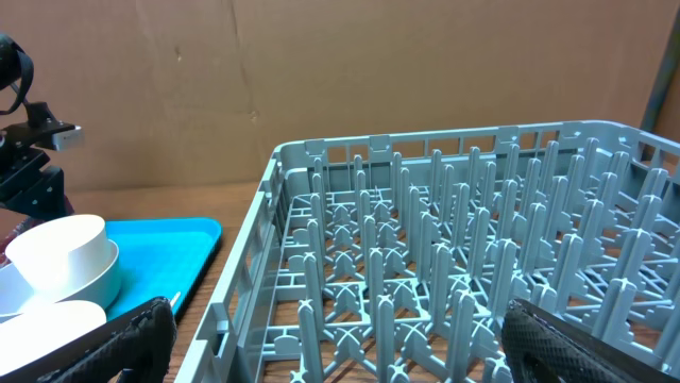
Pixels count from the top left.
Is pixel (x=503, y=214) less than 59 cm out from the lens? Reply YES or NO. YES.
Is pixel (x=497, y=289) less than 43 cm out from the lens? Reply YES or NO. YES.
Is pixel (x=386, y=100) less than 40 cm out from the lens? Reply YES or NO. NO.
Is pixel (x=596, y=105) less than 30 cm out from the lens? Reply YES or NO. NO.
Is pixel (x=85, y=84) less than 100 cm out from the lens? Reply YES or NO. YES.
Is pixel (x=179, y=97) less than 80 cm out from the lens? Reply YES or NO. YES.
